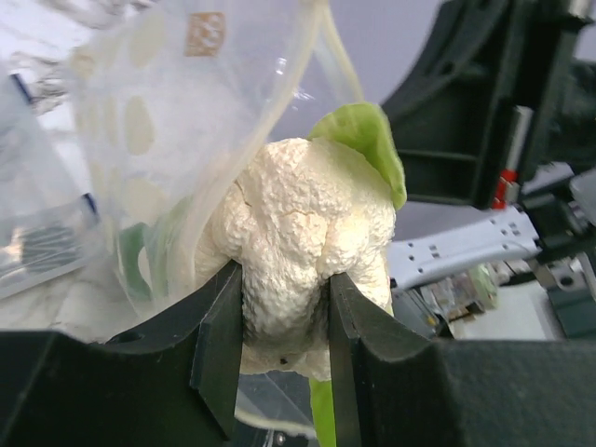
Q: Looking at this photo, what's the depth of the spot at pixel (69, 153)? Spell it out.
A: Thirty-six centimetres
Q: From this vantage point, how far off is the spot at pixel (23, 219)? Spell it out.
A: Thirty centimetres
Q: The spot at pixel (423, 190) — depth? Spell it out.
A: Eighteen centimetres
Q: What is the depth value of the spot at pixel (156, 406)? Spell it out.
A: Six centimetres
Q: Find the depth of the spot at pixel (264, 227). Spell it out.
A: Thirteen centimetres
